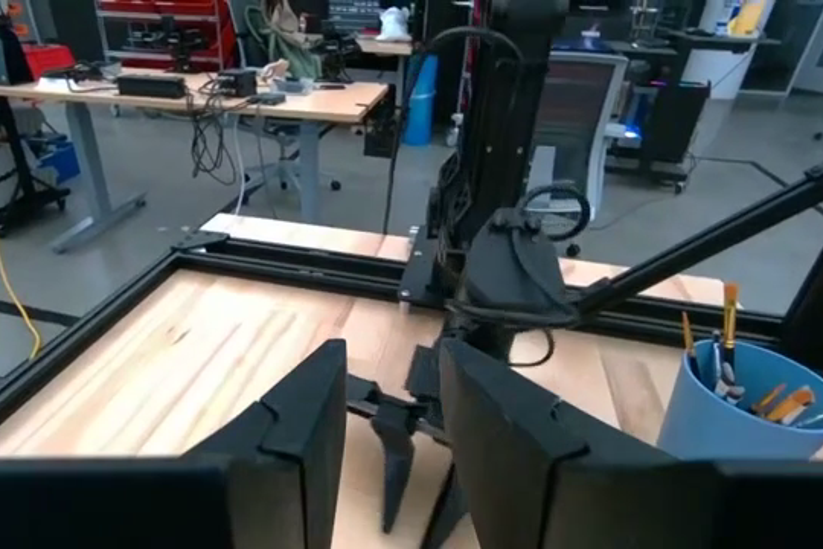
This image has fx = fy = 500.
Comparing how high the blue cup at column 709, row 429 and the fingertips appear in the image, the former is lower.
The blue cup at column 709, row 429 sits 31 cm from the gripper's fingertips.
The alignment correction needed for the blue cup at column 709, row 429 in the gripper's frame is 22 cm to the right and 14 cm down.
